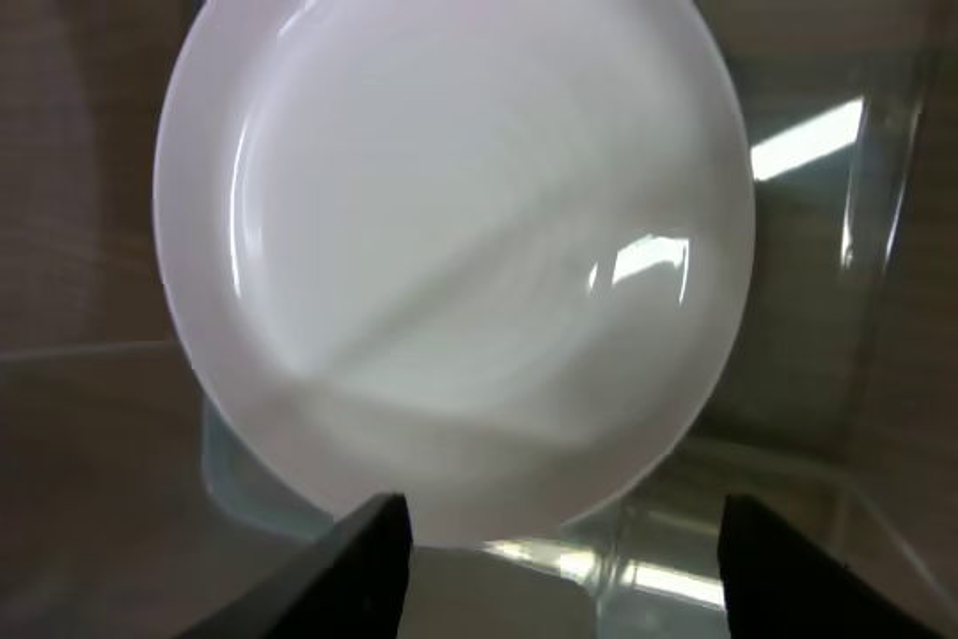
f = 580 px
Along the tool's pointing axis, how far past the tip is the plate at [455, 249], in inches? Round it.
4 in.
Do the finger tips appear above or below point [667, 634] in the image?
Above.
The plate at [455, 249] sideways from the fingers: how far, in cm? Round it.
3 cm to the left.
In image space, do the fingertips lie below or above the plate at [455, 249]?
Below.
